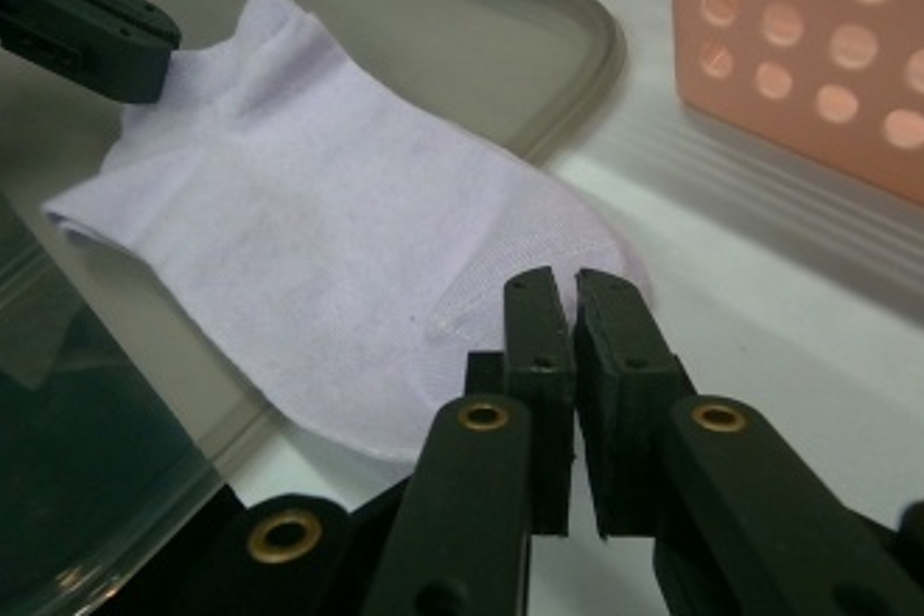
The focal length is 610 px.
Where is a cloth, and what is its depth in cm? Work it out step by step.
Location: (334, 225)
Edges: (241, 370), (446, 125)
Size in the image = √((446 − 241)² + (370 − 125)²) = 319 px
Real size ≈ 8.0 cm
Distance from the camera = focal length × real size ÷ size in the image = 610 × 8.0 ÷ 319 = 15.3 cm
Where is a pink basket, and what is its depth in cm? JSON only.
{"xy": [908, 60], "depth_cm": 11.3}
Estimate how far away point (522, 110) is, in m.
0.18
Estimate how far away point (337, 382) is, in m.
0.12
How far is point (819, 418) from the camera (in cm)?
12.2
